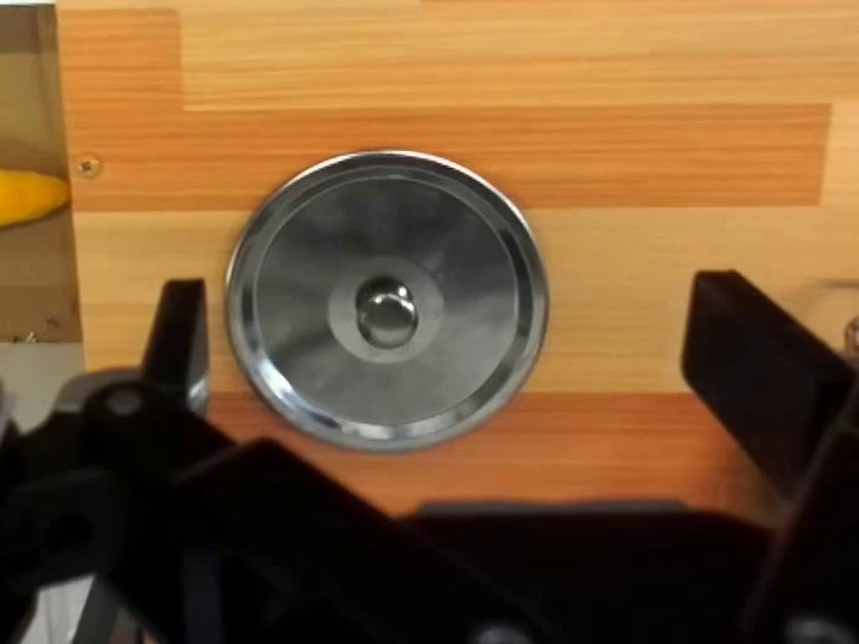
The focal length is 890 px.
What's the range from the camera to the lid at (383, 279) (inches)? Roughly is fine. Reply in plain English.
Answer: Looks like 11 in.
To pick up the lid at (383, 279), how wide is it across (inches)? Roughly is fine. Reply in plain English.
Answer: It measures about 4 in.
